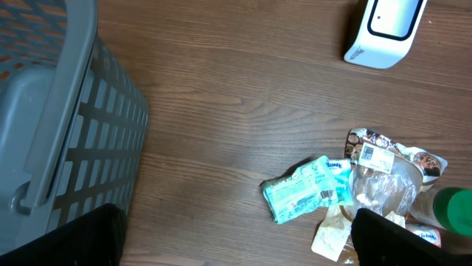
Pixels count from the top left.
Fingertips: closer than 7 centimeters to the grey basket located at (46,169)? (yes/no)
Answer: no
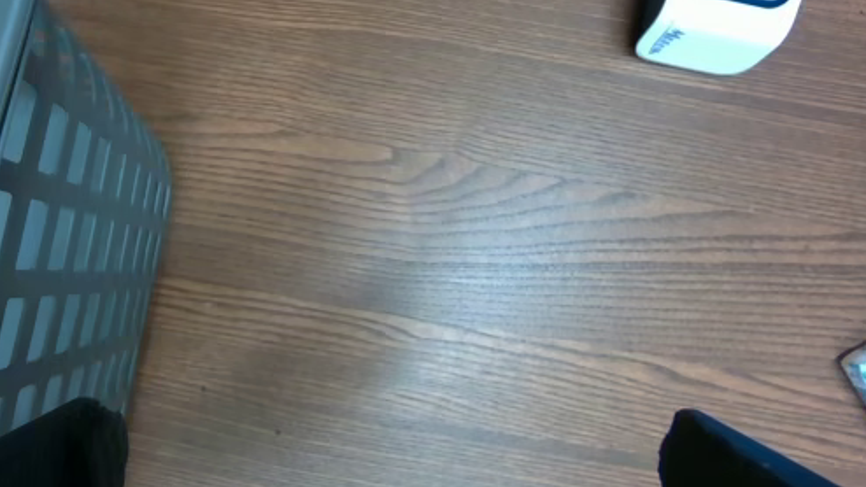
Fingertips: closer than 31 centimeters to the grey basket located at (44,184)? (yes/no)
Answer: yes
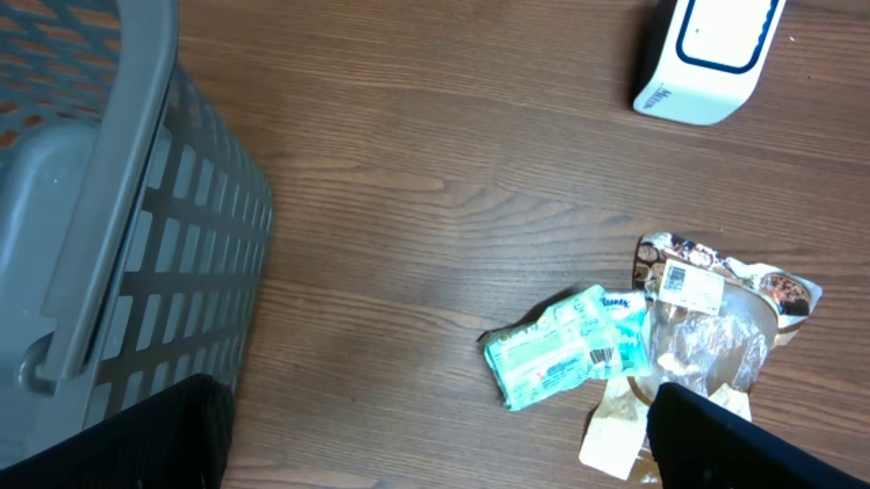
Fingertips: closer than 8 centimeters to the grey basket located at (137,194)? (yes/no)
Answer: no
